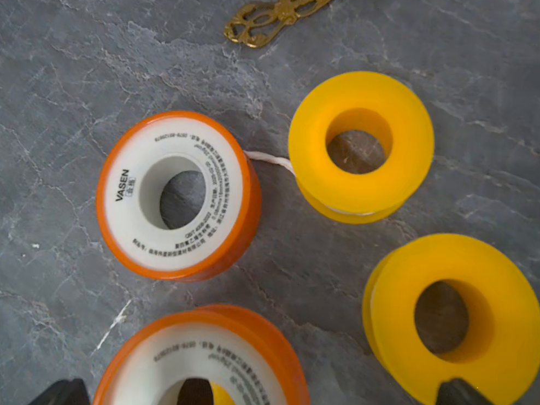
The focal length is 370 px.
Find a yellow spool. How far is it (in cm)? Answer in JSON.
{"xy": [360, 102], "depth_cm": 15.5}
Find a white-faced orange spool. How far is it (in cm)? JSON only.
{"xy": [174, 143], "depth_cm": 16.5}
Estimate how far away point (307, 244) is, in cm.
16.9
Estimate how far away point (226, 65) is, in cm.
19.6
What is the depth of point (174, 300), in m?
0.174
